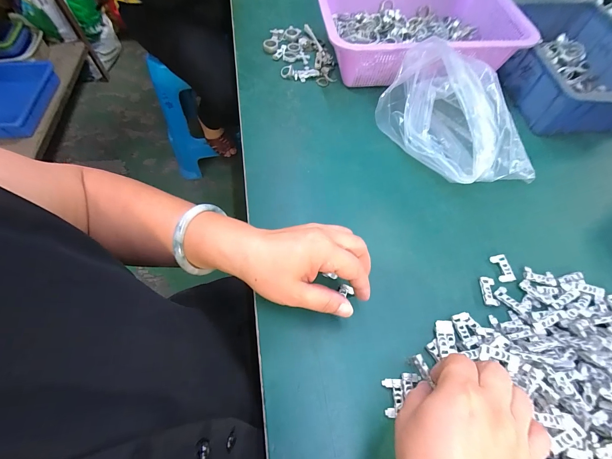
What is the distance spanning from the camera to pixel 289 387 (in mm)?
254

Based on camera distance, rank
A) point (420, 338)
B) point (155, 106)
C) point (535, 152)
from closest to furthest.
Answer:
point (420, 338), point (535, 152), point (155, 106)

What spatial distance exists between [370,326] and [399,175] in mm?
201

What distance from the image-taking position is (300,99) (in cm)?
44.1

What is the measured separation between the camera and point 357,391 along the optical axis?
0.839 feet

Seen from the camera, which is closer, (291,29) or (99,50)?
(291,29)

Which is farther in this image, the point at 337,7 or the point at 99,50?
the point at 99,50

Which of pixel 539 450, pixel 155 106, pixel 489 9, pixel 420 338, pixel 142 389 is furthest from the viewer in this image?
pixel 155 106

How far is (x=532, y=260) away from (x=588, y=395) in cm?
14.0

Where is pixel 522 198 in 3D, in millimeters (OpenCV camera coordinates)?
(277, -40, 362)

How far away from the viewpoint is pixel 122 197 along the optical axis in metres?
0.272

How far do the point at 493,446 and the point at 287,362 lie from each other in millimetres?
160

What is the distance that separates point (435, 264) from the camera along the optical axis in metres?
0.318

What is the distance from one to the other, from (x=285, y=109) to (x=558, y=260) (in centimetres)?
39.9

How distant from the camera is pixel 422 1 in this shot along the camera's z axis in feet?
1.737

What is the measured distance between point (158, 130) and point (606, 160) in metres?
1.558

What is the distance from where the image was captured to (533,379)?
0.239 meters

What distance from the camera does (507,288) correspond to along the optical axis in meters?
0.304

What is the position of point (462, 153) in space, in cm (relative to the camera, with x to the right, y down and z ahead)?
(21.6, -10.4, 38.9)

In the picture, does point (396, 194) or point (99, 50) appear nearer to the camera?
point (396, 194)

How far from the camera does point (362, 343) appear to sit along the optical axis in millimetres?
274

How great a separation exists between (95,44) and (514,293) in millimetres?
1980

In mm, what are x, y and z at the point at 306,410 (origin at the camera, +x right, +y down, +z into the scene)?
(0, 158, 247)
